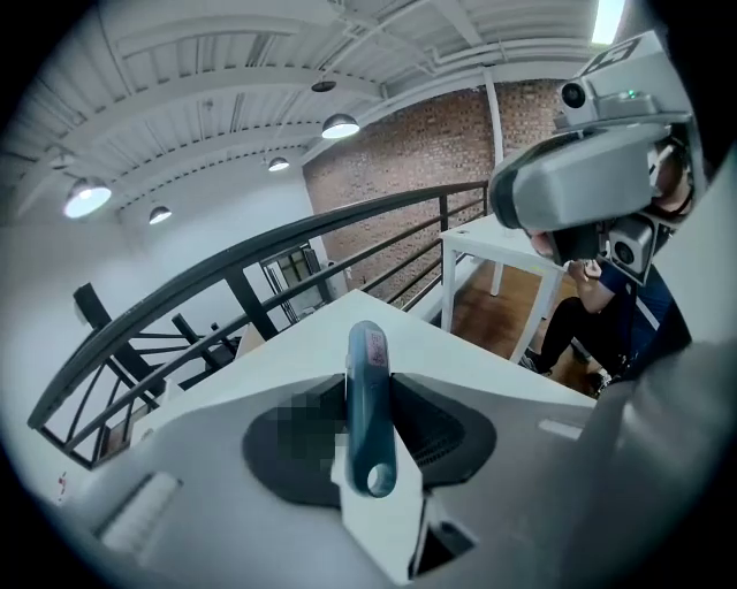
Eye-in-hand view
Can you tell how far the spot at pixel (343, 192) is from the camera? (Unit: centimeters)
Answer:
Estimated at 436 cm.
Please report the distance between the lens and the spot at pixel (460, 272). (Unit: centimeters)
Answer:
Approximately 182 cm.
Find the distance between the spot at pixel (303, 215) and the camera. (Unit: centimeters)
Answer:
Roughly 575 cm from the viewpoint.
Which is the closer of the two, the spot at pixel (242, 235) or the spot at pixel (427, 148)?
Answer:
It's the spot at pixel (427, 148).
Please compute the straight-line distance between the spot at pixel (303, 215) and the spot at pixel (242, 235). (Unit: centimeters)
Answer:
Roughly 220 cm in a straight line.
